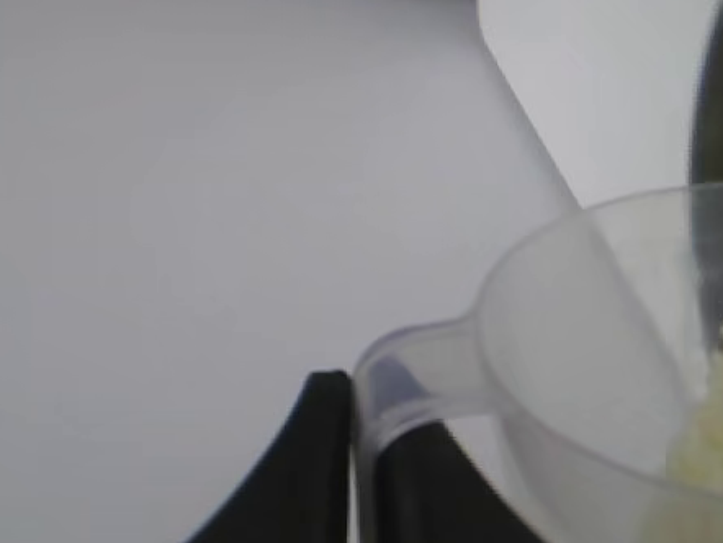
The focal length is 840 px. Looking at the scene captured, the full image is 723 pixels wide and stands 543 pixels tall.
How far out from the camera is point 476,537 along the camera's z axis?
0.080m

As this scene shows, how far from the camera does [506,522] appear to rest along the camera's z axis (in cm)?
8.2

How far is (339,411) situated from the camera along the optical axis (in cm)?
10.6

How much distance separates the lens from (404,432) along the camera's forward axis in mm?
101

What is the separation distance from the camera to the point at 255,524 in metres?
0.082

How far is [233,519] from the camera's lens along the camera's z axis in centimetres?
8.3

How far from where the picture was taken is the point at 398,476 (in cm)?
9.2

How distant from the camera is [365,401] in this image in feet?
0.362
